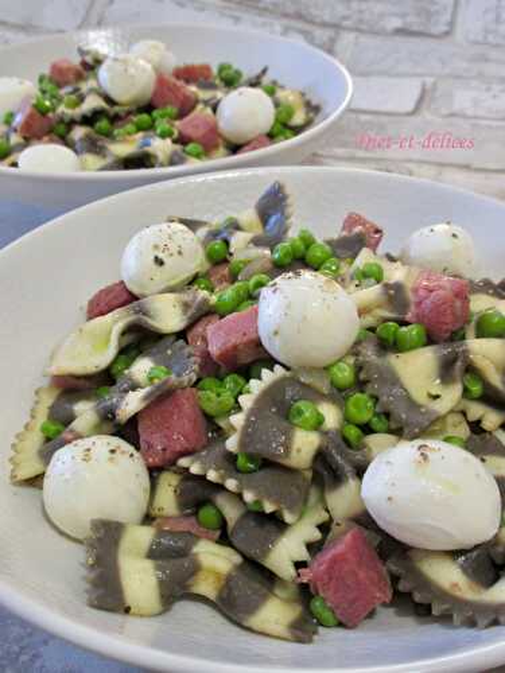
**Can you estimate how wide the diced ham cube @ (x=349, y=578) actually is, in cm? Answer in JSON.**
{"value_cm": 1.8}

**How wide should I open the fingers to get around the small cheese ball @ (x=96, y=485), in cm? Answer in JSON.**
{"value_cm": 2.5}

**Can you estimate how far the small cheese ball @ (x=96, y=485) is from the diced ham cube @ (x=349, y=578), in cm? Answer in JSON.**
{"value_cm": 6.2}

